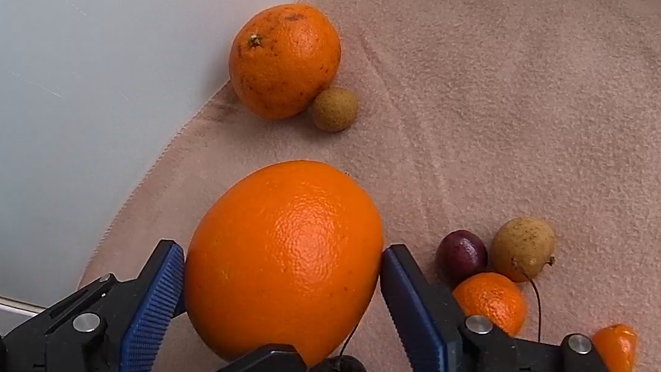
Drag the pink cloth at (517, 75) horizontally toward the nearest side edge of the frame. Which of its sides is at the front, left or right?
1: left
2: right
2
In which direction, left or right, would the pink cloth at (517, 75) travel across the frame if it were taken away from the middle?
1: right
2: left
1
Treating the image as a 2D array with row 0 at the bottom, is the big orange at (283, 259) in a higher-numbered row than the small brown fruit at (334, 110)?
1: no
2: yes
1
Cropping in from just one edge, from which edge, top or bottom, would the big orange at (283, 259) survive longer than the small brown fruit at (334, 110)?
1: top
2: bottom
1
